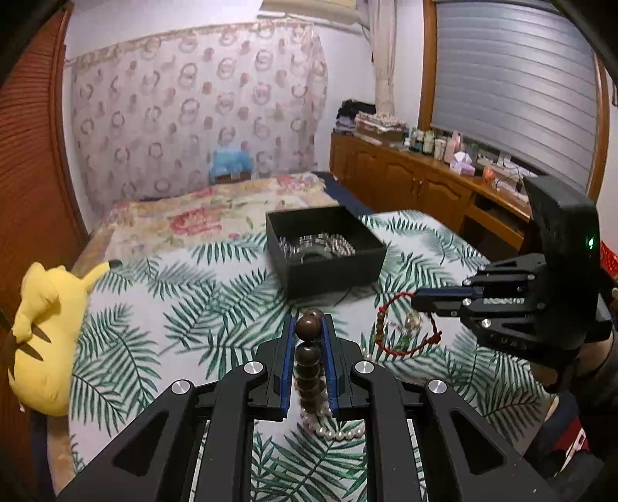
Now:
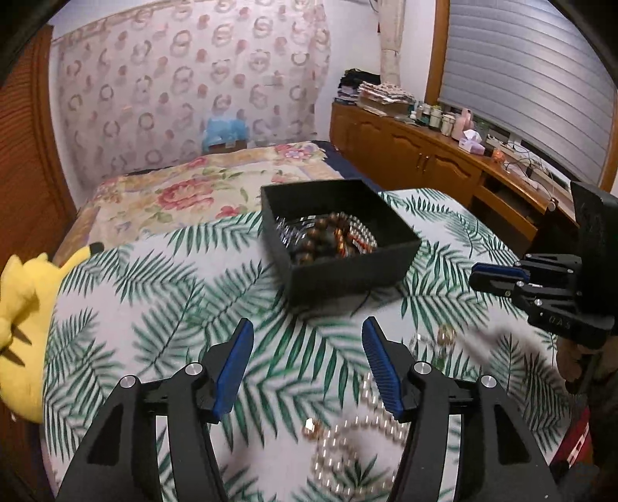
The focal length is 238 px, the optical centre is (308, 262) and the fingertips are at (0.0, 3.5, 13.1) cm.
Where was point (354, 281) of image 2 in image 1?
[336, 279]
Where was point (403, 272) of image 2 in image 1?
[377, 274]
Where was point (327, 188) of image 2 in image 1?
[321, 213]
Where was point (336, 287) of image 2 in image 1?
[322, 285]
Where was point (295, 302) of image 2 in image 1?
[291, 296]
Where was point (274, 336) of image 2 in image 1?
[275, 319]
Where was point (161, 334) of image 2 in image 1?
[188, 319]
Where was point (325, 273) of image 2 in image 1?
[313, 271]
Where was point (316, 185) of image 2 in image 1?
[312, 212]
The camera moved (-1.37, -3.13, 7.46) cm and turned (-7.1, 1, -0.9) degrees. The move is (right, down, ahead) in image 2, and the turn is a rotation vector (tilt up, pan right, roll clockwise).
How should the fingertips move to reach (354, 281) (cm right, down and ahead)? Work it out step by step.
Same point in image 1: (336, 279)
Lens distortion: small
Without the rotation = (336, 279) rotated by (7.1, -1, 0.9) degrees = (332, 250)
Disparity in y = 250 − 281 = -31 px
Pixels from centre = 250 − 262 = -12 px
Depth = (focal length × move down − pixels from centre × move ahead) ÷ disparity = (238 × (-3.13) − (-12) × 7.46) ÷ (-31) = (-744.94 − (-89.52)) ÷ (-31) = -655.42 ÷ (-31) = 21.1 cm
Right of the camera = (x − centre x) × depth ÷ focal length = (354 − 308) × 21.1 ÷ 238 = 4.1 cm
Down from the camera = (y − centre y) × depth ÷ focal length = (281 − 262) × 21.1 ÷ 238 = 1.7 cm
Offset = (right, down, depth) − fingertips = (4.1, 1.7, 21.1) − (0.0, 3.5, 13.1) = (4.1, -1.8, 8.0) cm
Would closing now pinch that exact spot? no
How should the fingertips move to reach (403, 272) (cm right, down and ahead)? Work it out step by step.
Same point in image 1: (377, 274)
Lens distortion: too large to triangulate
Estimated depth ≈ 22.9 cm
Right of the camera ≈ 9.7 cm
Down from the camera ≈ 1.0 cm
Offset = (right, down, depth) − fingertips = (9.7, 1.0, 22.9) − (0.0, 3.5, 13.1) = (9.7, -2.5, 9.8) cm
Would closing now pinch that exact spot? no
